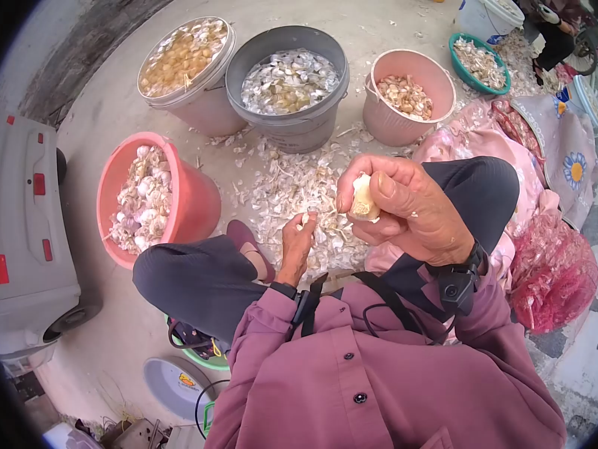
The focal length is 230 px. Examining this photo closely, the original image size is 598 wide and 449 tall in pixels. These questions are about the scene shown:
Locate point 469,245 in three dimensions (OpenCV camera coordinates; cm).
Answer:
(15.8, 2.1, 17.1)

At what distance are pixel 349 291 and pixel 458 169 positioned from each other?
28.0cm

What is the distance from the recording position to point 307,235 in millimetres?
427

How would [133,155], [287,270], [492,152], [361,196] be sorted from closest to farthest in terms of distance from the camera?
[361,196] → [287,270] → [133,155] → [492,152]

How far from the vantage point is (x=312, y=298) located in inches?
16.60

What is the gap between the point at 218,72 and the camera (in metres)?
0.44

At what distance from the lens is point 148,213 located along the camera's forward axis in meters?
0.47

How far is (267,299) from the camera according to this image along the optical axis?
14.87 inches

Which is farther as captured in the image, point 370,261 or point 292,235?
point 370,261

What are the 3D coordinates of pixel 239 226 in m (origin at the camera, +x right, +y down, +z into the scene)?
(-0.199, 0.006, 0.750)

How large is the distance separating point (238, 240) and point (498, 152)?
0.93 m

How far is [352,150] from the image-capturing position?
72.3cm

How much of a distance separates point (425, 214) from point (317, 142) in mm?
607

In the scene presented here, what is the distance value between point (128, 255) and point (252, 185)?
45.8 centimetres

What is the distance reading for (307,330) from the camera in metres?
0.37

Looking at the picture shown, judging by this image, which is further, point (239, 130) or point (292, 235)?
point (239, 130)

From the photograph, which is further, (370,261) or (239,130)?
(239,130)

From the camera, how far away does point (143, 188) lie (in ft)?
1.71

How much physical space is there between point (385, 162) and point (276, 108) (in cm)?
45.6

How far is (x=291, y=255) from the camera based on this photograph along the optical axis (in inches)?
16.27

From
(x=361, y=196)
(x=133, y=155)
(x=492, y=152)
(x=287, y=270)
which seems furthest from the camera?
(x=492, y=152)

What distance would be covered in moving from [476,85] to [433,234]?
3.151 feet

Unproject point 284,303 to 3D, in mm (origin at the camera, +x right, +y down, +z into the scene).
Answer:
(-26, 131, 369)
